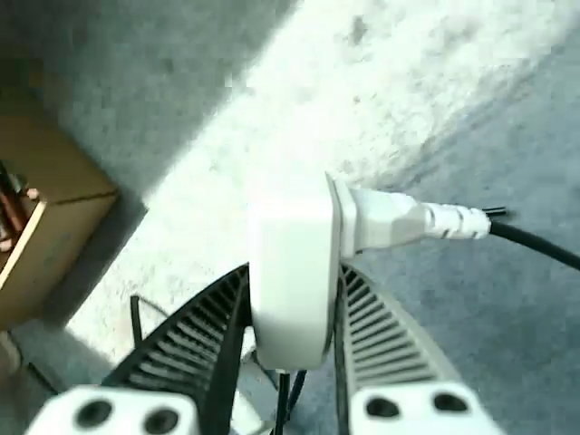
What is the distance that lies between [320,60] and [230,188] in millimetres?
80

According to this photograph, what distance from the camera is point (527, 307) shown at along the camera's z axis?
0.171 m

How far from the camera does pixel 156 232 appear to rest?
249 millimetres

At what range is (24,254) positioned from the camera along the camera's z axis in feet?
0.757

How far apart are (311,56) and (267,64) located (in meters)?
0.022

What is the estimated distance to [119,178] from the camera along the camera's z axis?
0.826 ft

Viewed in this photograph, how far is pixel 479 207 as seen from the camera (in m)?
0.171

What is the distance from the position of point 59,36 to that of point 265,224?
0.749 feet

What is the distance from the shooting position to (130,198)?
0.252 meters

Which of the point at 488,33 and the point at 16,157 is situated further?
the point at 16,157

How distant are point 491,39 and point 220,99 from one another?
0.125 m

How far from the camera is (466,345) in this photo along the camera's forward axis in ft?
0.606

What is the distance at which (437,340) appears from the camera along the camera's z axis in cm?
19.0

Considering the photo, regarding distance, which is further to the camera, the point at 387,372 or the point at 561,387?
the point at 561,387

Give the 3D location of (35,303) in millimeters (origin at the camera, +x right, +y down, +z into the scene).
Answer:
(-181, 60, 293)

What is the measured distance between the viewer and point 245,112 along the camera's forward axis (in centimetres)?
20.7

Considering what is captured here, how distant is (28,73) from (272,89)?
17.6cm

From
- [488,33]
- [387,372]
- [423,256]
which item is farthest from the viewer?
[423,256]

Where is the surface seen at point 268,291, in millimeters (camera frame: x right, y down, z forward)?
(-6, 19, 105)

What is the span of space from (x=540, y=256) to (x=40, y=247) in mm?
255

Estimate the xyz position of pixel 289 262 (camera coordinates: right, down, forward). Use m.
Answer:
(0.000, 0.011, 0.101)

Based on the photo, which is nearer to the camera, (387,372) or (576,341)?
(387,372)

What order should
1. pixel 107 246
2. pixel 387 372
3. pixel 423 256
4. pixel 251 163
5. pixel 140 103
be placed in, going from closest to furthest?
pixel 387 372 < pixel 423 256 < pixel 251 163 < pixel 140 103 < pixel 107 246
